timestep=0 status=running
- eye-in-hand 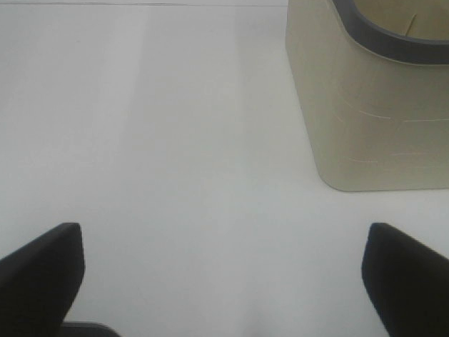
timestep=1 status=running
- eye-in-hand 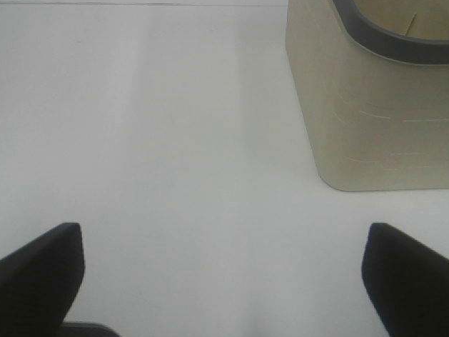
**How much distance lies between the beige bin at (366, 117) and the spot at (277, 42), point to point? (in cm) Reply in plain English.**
They're about 33.9 centimeters apart.

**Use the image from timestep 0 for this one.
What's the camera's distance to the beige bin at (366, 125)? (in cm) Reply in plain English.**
That's 32.1 centimeters.

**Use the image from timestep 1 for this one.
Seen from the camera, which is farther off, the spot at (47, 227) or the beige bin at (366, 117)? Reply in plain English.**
Farther: the spot at (47, 227)

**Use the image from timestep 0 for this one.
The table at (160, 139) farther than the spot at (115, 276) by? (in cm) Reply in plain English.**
That's about 11.1 centimeters.

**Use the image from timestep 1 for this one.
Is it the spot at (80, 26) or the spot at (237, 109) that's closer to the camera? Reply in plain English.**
The spot at (237, 109) is closest.

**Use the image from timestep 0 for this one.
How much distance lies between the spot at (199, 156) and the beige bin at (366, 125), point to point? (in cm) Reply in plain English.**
Approximately 20.9 centimeters.

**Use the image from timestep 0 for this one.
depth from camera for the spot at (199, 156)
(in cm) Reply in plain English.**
Somewhere near 45.3 centimeters.

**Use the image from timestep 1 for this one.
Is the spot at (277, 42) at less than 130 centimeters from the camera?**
Yes.

